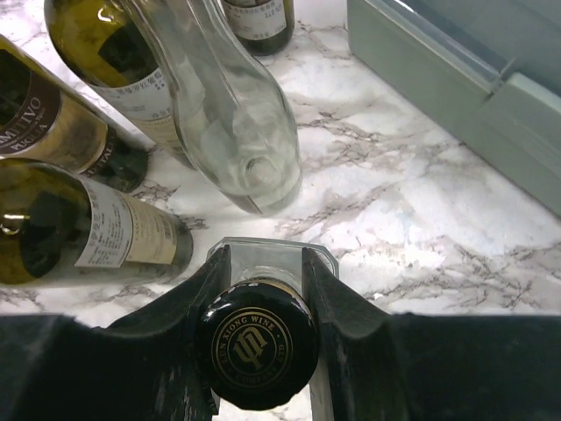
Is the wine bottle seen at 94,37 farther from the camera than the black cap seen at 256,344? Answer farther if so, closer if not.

farther

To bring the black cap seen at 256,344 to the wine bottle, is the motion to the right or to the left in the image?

left

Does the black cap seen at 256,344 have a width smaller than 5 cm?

yes

